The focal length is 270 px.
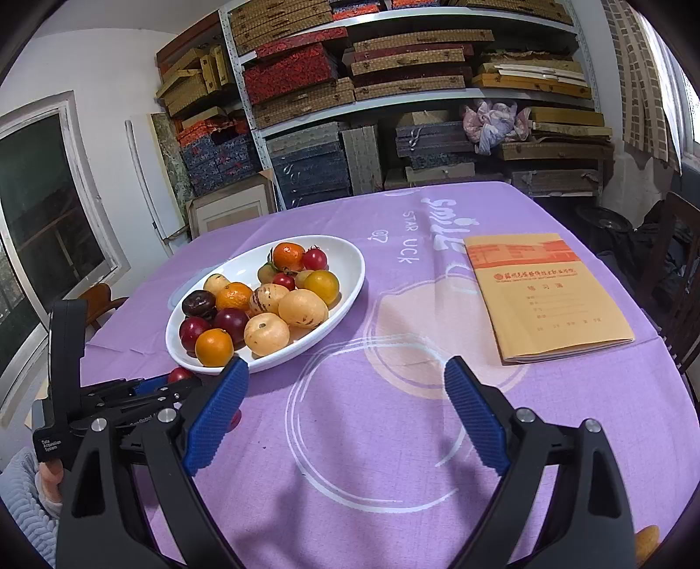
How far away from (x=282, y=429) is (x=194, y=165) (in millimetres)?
1788

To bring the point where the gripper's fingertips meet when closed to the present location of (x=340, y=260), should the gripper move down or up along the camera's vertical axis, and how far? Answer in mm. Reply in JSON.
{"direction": "up", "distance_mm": 72}

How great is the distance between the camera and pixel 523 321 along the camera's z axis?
19.9cm

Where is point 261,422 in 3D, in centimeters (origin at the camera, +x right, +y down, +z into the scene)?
(-6.9, 10.8, 19.1)

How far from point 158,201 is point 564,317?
180.6 cm

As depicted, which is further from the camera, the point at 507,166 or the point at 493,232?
the point at 507,166

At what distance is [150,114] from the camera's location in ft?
3.485

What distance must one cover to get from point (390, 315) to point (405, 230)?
210 millimetres

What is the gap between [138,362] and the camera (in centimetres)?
29.0

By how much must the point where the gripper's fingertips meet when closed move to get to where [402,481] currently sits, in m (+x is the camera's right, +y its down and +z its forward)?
(0.034, 0.083, 0.003)

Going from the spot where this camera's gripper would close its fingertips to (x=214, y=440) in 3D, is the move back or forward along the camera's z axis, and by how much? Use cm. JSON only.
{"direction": "back", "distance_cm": 5.5}

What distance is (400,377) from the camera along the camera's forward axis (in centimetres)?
20.0

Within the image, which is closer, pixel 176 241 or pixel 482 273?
pixel 482 273

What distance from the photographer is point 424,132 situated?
3.573 feet

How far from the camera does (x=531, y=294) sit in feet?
0.731

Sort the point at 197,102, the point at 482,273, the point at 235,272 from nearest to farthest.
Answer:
the point at 482,273 < the point at 235,272 < the point at 197,102

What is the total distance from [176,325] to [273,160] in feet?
4.184

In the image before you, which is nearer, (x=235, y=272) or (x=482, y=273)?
(x=482, y=273)

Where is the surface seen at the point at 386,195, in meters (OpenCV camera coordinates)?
(0.098, -0.222, 0.612)

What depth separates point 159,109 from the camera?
1139 millimetres

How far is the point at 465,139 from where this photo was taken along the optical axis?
1051mm

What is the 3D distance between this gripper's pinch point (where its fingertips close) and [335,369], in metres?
0.098

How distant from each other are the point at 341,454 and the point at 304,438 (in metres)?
0.032

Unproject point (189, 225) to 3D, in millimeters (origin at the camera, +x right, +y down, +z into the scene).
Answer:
(-1019, -410, 1506)

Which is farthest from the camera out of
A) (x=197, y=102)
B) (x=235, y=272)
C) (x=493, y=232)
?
(x=197, y=102)

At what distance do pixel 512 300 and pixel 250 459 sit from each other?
27.0cm

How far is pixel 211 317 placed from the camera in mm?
289
